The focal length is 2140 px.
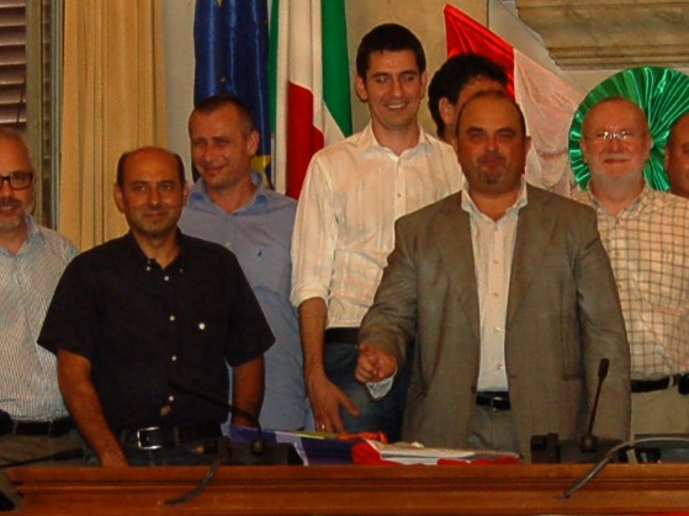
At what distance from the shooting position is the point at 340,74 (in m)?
7.07

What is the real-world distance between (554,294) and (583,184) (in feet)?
4.65

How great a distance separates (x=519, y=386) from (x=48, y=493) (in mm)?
1151

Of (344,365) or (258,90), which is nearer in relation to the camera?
(344,365)

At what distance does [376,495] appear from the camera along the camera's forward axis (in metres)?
4.58

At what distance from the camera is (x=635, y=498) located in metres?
4.46

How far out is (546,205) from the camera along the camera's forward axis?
5.23 m

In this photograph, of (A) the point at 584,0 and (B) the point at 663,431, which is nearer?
(B) the point at 663,431

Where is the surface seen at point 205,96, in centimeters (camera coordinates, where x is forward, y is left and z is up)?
(702, 45, 53)

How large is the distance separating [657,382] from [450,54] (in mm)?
2009

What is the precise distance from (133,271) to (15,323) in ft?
1.61

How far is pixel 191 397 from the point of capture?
543 centimetres

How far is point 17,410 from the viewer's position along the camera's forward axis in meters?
5.73

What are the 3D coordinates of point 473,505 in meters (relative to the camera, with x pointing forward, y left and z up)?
(4.52, -0.27, -0.52)

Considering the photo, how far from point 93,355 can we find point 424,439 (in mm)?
859

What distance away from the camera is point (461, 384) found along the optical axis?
5182 mm

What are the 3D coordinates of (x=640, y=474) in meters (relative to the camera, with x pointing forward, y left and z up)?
(4.45, -0.61, -0.45)

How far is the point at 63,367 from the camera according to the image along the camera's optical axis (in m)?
5.33

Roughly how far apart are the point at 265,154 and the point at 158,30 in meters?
0.69

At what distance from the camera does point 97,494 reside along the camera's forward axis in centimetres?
471
